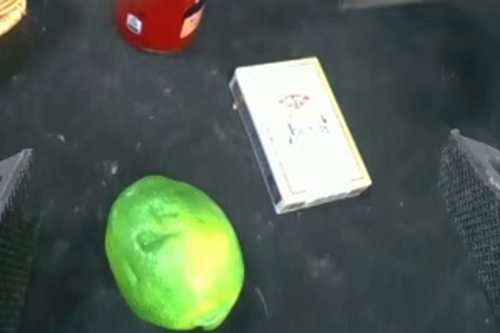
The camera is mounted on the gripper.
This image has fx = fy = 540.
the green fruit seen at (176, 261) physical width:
6.5 centimeters
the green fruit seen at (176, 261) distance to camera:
24.8 centimeters
